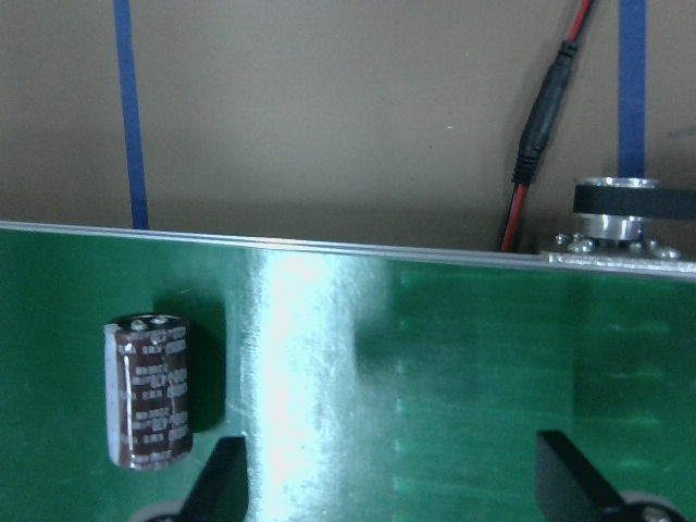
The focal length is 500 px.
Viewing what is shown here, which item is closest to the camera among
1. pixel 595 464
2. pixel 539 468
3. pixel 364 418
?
pixel 539 468

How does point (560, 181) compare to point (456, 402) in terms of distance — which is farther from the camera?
point (560, 181)

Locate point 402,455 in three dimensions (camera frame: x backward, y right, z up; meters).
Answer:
(-0.183, 0.018, -0.072)

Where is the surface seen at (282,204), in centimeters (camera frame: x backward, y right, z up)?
(-25.4, -3.7, 2.7)

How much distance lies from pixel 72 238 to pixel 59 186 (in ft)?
0.324

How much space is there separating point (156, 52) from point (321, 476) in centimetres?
22.5

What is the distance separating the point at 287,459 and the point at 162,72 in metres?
0.204

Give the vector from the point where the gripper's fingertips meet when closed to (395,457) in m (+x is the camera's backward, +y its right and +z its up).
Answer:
(-0.024, 0.004, -0.013)

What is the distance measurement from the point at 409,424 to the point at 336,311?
0.048m

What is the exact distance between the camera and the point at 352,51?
0.771 feet

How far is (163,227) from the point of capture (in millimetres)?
275

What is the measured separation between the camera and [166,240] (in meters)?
0.200

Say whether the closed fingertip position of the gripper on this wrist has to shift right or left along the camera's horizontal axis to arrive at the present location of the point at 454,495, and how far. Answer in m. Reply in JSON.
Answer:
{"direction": "right", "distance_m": 0.025}

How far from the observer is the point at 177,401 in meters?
0.196

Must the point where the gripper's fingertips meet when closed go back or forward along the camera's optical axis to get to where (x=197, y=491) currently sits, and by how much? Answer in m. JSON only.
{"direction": "back", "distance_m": 0.043}

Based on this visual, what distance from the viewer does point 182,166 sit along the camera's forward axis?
268 mm

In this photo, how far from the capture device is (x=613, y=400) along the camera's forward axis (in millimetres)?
159

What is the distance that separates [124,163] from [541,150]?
0.709 ft

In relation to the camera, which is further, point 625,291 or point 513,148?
point 513,148

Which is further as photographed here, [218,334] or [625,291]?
[218,334]

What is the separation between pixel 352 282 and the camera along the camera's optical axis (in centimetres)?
17.9

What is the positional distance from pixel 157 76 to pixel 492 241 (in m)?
0.193

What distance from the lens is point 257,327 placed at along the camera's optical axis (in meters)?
0.193

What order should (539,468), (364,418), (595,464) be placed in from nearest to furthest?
(539,468) < (595,464) < (364,418)

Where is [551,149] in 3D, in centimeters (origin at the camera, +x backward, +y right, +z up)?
(-21.6, 8.5, 4.7)

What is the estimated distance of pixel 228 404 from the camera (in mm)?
202

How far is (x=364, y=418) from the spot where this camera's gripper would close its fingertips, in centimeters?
2.7
